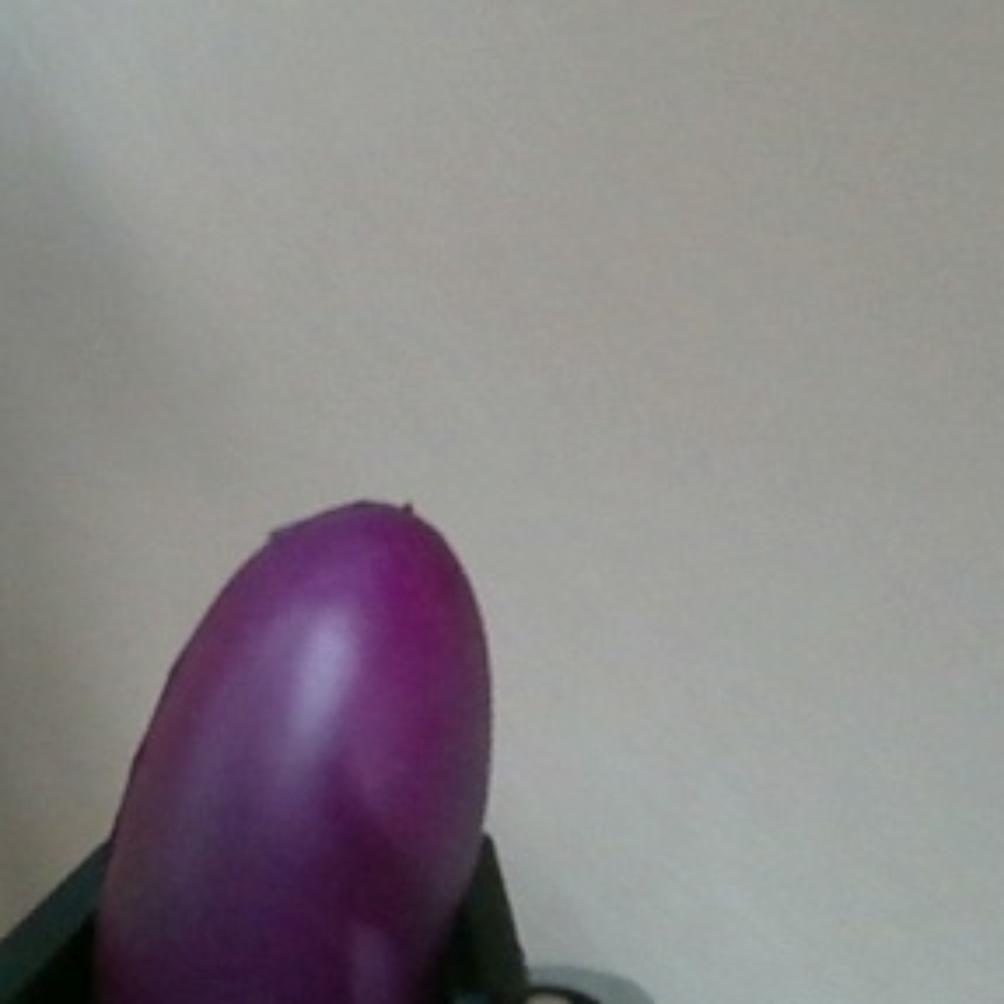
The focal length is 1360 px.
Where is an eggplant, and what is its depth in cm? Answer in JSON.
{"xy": [302, 816], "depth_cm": 12.1}
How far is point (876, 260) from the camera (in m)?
0.344
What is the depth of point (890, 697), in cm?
34.7
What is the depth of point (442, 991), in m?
0.128
